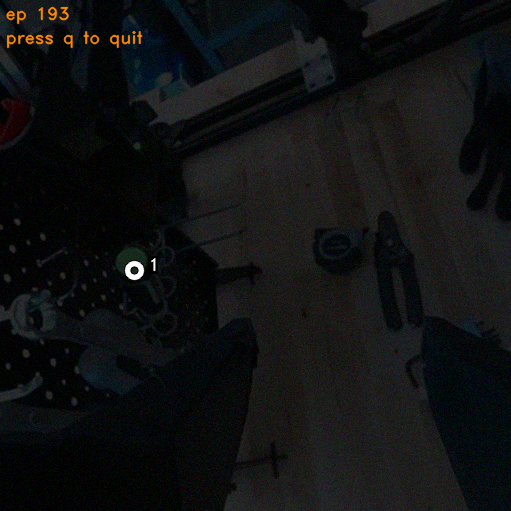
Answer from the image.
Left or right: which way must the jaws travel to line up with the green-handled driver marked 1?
left
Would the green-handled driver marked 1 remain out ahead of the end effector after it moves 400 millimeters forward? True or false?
false
